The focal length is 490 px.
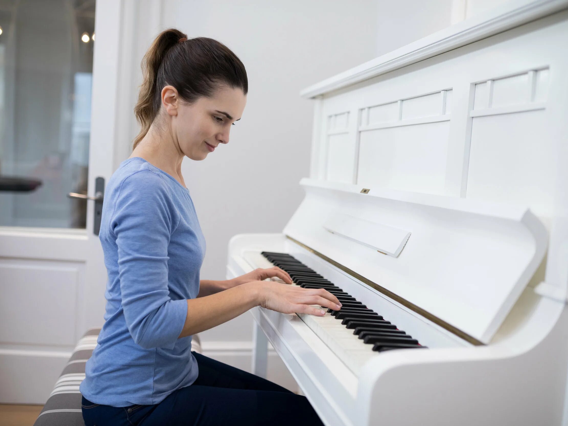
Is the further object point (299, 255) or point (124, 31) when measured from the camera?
point (124, 31)

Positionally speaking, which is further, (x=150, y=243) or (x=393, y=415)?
(x=150, y=243)

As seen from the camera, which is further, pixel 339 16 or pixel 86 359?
pixel 339 16

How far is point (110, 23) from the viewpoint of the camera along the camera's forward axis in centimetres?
239

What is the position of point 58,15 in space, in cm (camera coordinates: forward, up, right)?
(245, 100, -114)

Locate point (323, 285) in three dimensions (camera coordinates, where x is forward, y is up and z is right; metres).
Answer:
(1.41, -0.21, 0.11)

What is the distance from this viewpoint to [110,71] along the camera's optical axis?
2.41m

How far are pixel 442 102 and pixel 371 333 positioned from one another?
1.98 ft

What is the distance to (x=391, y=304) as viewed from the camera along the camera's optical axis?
3.82 ft

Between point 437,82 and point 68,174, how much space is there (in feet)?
6.55

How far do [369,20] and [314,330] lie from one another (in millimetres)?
2154

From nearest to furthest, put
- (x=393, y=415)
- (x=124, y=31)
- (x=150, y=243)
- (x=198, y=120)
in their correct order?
1. (x=393, y=415)
2. (x=150, y=243)
3. (x=198, y=120)
4. (x=124, y=31)

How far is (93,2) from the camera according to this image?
2.44 metres

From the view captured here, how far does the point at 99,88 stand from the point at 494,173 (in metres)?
2.01

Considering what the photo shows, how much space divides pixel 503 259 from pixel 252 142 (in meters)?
1.89

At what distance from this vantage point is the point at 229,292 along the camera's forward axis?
43.5 inches

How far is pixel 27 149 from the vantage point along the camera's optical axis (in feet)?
8.18

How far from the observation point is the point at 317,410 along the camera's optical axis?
37.2 inches

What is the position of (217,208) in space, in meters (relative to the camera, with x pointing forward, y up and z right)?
(2.66, 0.02, -0.36)

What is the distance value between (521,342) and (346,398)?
325mm

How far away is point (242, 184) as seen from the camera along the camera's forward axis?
2.67 metres

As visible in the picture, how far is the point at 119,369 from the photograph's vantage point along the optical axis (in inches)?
41.3

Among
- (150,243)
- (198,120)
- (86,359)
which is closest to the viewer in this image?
(150,243)
